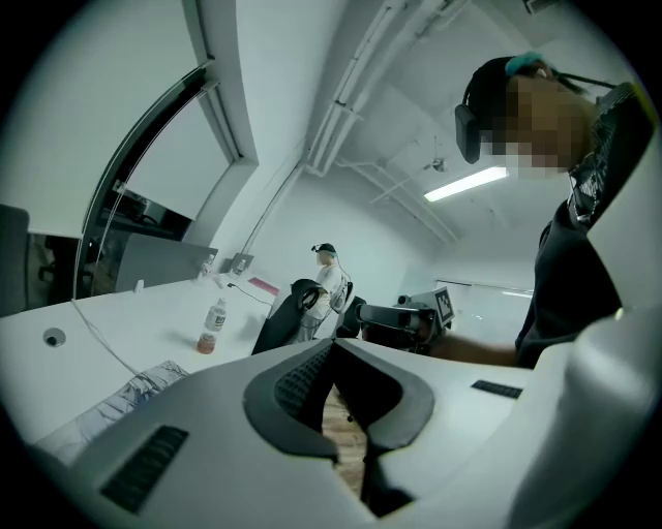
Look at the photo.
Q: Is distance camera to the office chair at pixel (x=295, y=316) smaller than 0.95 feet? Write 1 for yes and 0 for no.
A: 0
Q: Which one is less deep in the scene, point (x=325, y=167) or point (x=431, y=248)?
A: Point (x=325, y=167)
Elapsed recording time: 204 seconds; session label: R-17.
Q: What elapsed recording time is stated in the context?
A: The stated elapsed recording time is 204 seconds.
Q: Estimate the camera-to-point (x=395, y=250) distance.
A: Roughly 10.5 feet
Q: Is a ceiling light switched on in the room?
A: Yes, a ceiling light is switched on.
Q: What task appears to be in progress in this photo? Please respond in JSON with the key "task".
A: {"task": "operating or setting up hand-held gripper equipment while wearing head-mounted gear"}
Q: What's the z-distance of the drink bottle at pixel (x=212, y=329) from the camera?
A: Roughly 1.4 feet
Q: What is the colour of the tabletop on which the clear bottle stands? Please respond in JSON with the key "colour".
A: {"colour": "white"}
